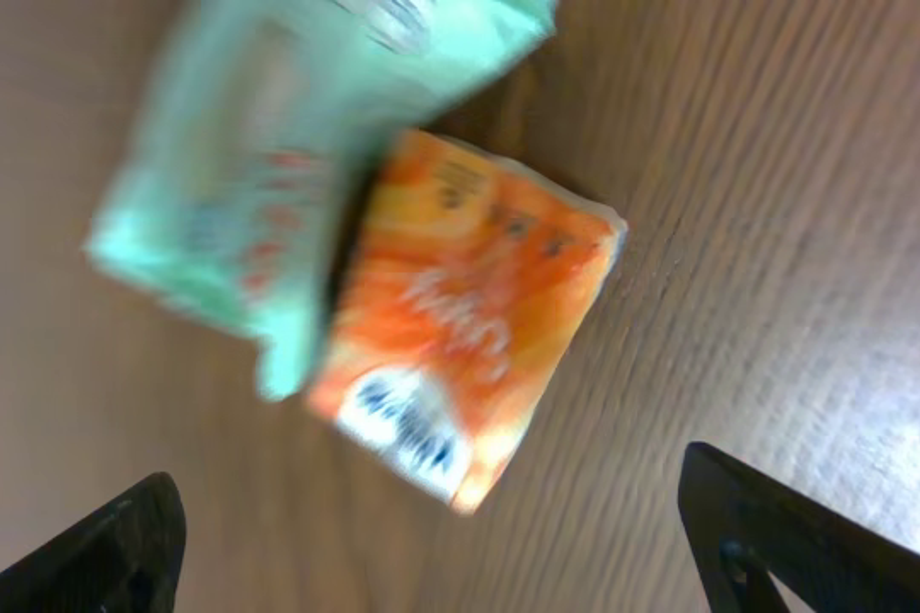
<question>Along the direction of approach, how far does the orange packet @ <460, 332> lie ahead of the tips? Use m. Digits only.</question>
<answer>0.040</answer>
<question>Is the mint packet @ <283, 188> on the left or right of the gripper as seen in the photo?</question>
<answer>left</answer>
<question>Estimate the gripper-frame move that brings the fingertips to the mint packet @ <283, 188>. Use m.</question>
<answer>left: 0.031, up: 0.042 and forward: 0.056</answer>
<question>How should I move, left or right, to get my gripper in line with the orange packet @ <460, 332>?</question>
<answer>right</answer>
